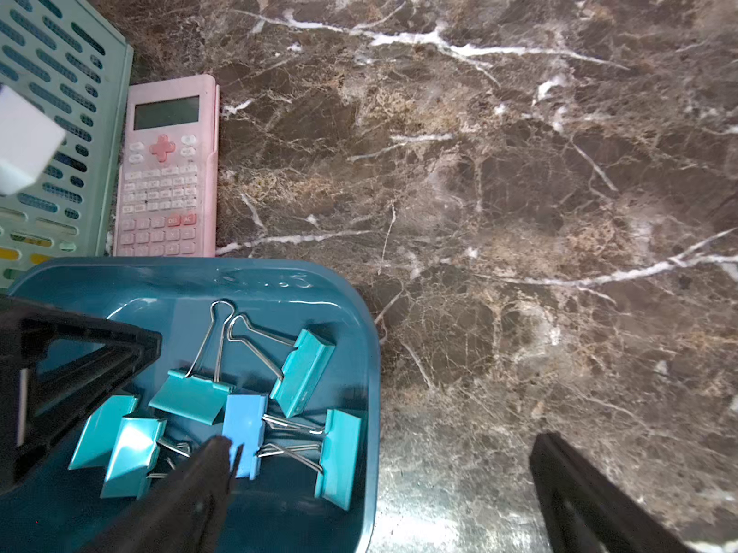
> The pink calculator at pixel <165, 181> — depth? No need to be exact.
25 cm
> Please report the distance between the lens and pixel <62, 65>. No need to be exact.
24 cm
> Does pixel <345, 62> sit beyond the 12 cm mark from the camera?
yep
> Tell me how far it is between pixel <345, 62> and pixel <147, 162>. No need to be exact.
18 cm
